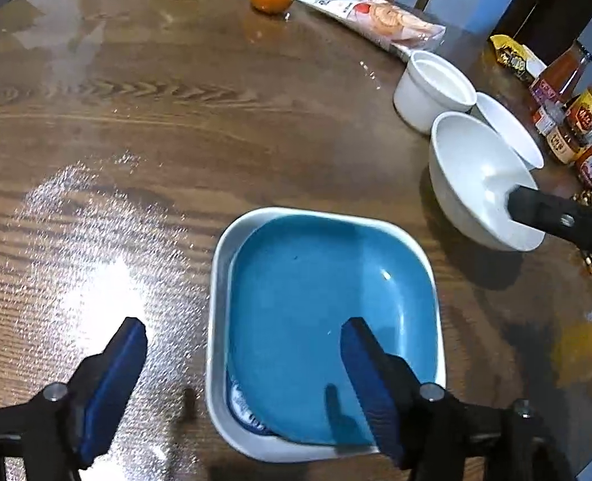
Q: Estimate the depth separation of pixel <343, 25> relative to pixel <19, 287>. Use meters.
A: Looks like 0.264m.
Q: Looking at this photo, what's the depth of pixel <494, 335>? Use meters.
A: That's 0.260m.
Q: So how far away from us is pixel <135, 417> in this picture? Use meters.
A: Roughly 0.159m.
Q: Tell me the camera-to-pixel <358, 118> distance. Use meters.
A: Looks like 0.328m.
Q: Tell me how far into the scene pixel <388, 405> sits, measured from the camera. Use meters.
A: Approximately 0.081m.
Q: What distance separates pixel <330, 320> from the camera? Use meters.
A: Estimated at 0.209m.
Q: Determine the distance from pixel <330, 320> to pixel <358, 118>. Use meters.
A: That's roughly 0.211m.
